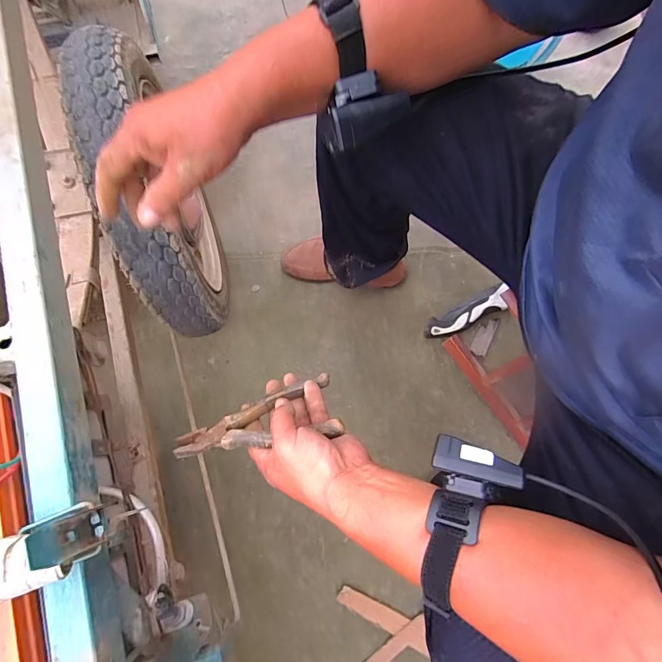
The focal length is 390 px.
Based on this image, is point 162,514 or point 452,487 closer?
point 452,487

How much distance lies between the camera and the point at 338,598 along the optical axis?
0.682m

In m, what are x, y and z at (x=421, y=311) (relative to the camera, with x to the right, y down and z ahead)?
(0.191, -0.041, 0.827)

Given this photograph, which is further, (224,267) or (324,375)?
(224,267)

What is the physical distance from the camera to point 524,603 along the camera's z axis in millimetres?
236

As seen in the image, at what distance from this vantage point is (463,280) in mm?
833

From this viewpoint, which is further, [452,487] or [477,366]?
[477,366]

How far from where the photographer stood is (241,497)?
731 millimetres

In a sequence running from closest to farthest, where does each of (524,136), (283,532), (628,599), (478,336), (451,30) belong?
(628,599)
(451,30)
(524,136)
(283,532)
(478,336)

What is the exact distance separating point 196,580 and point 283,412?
1.666ft

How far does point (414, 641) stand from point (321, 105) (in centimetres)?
81.2

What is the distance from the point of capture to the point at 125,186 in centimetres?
32.7

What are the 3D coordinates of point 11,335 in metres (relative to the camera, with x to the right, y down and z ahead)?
(-0.261, 0.004, 0.321)

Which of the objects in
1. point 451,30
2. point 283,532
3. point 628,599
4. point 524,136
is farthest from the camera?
point 283,532

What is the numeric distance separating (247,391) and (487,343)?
1.604ft

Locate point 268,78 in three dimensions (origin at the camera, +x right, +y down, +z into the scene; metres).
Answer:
(-0.044, -0.180, 0.279)

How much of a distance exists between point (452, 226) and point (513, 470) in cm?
27.3

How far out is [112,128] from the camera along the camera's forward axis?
41.7 cm

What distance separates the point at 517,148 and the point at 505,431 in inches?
22.14

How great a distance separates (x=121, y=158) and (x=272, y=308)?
516mm

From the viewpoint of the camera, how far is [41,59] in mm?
550

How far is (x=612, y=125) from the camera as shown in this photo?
0.203 m

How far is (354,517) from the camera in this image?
307mm
